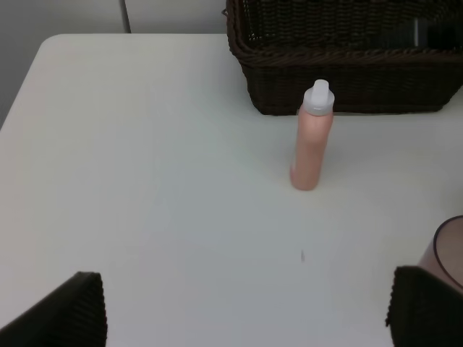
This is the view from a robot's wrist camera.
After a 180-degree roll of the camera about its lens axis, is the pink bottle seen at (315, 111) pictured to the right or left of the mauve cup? right
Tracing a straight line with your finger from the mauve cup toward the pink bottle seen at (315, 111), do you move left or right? left
